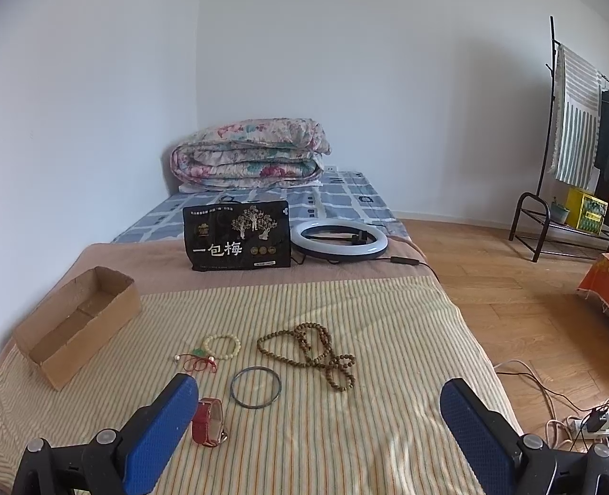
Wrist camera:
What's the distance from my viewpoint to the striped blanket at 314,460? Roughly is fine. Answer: 0.26 m
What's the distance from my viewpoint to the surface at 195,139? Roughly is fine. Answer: 1.24 m
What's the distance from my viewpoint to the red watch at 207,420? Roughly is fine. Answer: 0.26 m
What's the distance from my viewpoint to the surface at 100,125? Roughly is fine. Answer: 0.77 m
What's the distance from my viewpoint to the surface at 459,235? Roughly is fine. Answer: 1.72 m
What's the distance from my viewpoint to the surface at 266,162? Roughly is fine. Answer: 1.36 m
